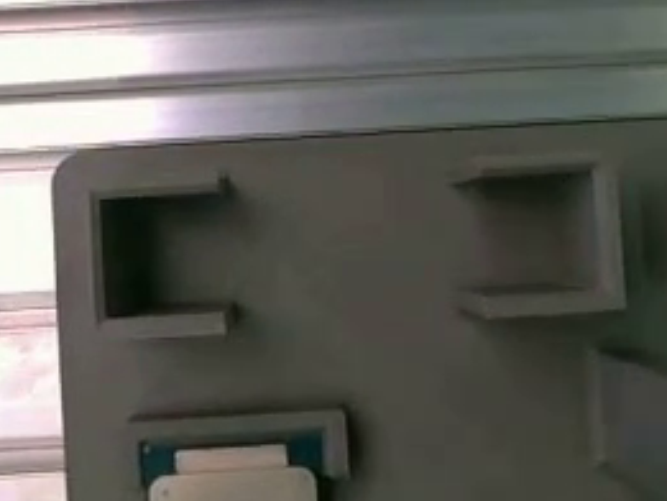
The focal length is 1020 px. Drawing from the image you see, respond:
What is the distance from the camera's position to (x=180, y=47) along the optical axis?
0.279 meters

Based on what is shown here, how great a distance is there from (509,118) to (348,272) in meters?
0.063

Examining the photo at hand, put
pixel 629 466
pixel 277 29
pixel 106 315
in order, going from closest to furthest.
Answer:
pixel 106 315
pixel 629 466
pixel 277 29

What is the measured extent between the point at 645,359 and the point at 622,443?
0.073ft

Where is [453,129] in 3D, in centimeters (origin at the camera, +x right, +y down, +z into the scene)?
(3.3, -3.4, 28.4)

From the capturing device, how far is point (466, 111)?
283 millimetres

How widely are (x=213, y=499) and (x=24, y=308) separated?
0.075 metres

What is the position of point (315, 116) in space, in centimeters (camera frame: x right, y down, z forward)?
(-0.5, -3.7, 28.1)

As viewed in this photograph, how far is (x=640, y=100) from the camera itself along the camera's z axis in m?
0.286

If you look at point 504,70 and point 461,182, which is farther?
point 504,70

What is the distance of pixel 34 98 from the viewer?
10.91 inches

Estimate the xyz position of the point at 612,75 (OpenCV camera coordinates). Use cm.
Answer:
(7.8, -4.9, 28.5)

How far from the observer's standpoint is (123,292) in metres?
0.254

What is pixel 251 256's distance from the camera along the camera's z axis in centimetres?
27.5

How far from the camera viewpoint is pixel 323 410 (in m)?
0.266

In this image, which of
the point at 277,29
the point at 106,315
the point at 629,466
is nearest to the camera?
the point at 106,315

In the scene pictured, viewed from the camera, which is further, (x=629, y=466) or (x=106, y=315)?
(x=629, y=466)

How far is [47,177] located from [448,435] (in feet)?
0.428

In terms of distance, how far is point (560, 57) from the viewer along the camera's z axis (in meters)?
0.285

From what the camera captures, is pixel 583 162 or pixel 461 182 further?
pixel 461 182

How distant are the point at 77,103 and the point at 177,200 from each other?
0.040 m

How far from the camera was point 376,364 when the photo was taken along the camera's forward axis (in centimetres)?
27.7
